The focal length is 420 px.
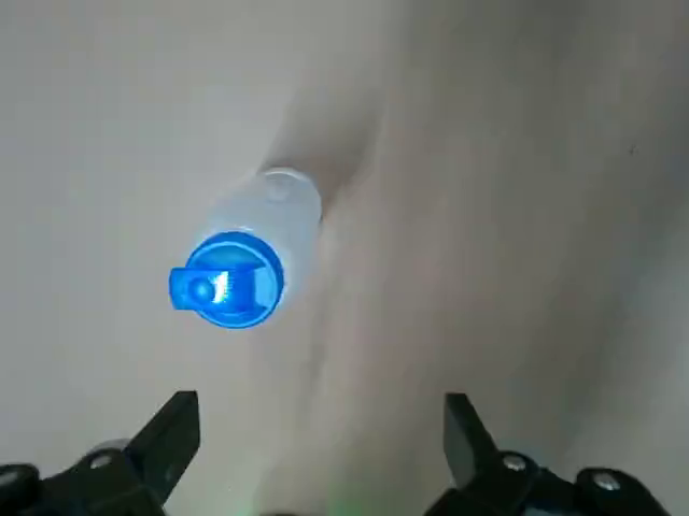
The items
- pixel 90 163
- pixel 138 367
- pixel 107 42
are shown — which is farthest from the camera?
pixel 138 367

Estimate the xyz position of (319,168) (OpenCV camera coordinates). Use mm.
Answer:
(-31, -109, 476)

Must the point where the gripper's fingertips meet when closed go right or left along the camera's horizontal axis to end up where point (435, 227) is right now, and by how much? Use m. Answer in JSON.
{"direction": "right", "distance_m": 0.115}

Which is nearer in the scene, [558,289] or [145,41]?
[145,41]

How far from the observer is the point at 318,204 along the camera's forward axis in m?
0.474

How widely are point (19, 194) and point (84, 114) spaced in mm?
126

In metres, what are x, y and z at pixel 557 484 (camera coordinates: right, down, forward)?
(0.050, 0.052, 0.097)

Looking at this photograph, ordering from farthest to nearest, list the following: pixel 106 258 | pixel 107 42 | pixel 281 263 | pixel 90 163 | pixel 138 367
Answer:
pixel 138 367 → pixel 106 258 → pixel 90 163 → pixel 107 42 → pixel 281 263

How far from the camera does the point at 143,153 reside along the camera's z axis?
1.530 ft

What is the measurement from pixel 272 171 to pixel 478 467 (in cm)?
41.8

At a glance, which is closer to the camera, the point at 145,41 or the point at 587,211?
the point at 145,41

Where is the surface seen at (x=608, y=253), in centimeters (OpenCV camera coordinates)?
(32.6, -1.3, 51.5)

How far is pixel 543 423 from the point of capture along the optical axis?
0.599 meters

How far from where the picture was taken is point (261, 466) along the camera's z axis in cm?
61.7

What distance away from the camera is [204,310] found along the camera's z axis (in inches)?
10.20

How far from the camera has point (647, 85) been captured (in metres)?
0.452

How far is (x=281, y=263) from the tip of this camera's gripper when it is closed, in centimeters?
13.5

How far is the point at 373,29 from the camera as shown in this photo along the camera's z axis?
43.0 cm

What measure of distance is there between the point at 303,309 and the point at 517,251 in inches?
10.87

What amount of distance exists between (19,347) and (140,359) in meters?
0.157

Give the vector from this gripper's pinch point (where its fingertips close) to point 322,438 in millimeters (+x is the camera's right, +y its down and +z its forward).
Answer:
(-26, 201, 446)

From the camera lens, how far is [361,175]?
0.479 m

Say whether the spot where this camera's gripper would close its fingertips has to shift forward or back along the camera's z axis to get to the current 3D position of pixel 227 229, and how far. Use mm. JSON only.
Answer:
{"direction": "forward", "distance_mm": 120}

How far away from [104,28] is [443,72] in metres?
0.354

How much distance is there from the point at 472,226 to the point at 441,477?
0.393 metres

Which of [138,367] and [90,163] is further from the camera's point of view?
[138,367]

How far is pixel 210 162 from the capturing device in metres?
0.471
